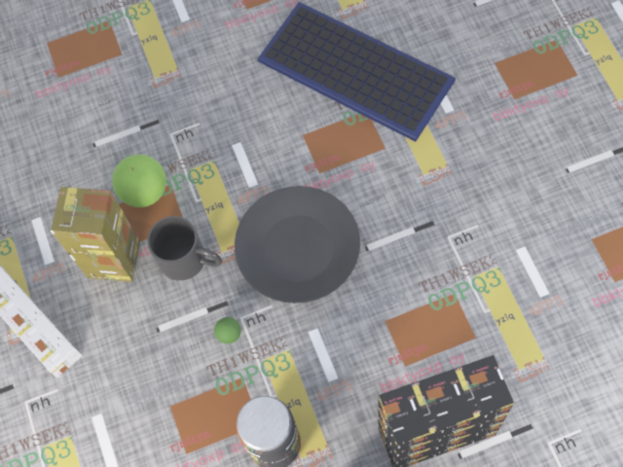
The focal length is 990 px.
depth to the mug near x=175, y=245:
1.54 meters
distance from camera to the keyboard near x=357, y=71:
1.62 meters
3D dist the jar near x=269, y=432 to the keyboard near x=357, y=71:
0.64 meters
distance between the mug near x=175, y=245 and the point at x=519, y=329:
0.53 meters
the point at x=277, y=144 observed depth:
1.60 meters
